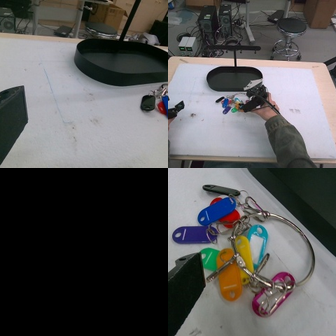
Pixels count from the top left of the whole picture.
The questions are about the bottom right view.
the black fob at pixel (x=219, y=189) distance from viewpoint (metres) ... 0.19
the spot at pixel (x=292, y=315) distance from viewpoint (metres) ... 0.13
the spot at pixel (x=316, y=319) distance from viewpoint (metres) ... 0.13
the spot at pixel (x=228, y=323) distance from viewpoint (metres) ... 0.13
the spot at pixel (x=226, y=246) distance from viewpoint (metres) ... 0.16
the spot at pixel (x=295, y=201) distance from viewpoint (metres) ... 0.17
